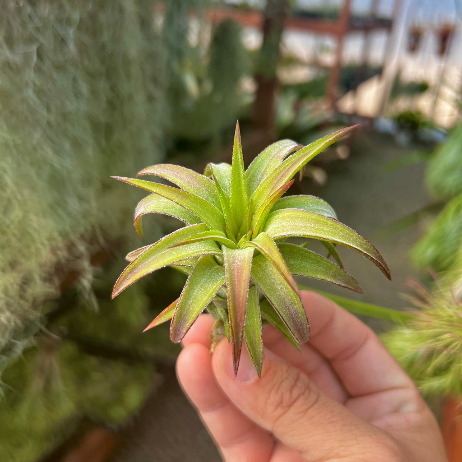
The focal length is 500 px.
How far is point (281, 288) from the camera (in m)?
0.179
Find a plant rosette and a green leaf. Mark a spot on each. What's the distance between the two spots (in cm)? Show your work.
Plant rosette: at (244, 243), depth ≈ 18.7 cm
Green leaf: at (237, 294), depth ≈ 16.7 cm
Gap across the image ≈ 1.7 cm
Depth gap = 18.7 - 16.7 = 2.0 cm
Distance = √(gap across the image² + depth gap²) = √(1.7² + 2.0²) = 2.6 cm
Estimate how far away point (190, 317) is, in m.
0.178
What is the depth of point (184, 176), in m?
0.203
